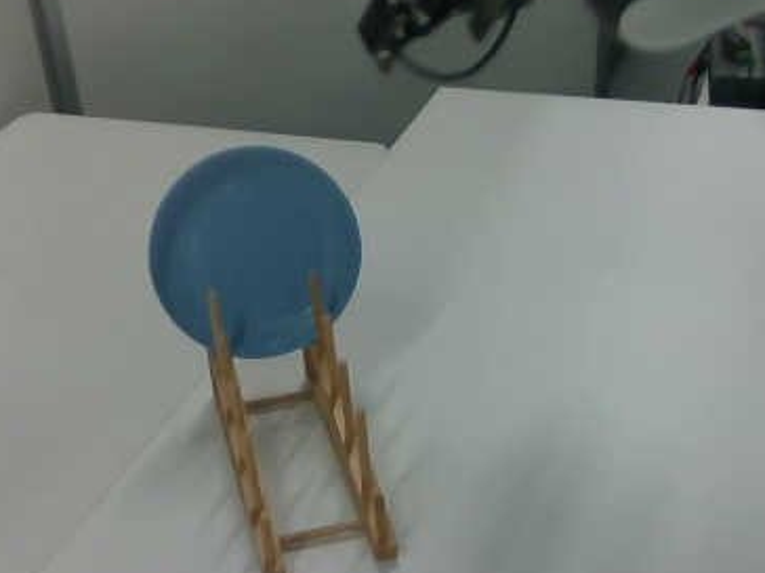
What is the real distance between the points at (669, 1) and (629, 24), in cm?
3.1
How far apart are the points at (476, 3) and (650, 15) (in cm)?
19.3
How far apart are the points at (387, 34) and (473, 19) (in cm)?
12.6
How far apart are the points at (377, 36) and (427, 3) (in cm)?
4.8
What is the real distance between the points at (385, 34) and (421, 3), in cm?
3.7
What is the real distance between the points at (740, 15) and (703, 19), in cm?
2.7
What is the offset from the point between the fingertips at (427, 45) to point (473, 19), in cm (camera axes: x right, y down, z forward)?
4.0, -2.3, 0.3
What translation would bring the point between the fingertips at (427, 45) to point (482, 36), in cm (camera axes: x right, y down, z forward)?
4.7, -0.8, 0.3
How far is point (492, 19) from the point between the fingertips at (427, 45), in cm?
5.9
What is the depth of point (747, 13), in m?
0.81
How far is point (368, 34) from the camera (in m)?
1.02
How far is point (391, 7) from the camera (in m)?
0.97
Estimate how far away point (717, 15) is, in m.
0.81
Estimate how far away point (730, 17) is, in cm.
81.4
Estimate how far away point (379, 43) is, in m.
1.01
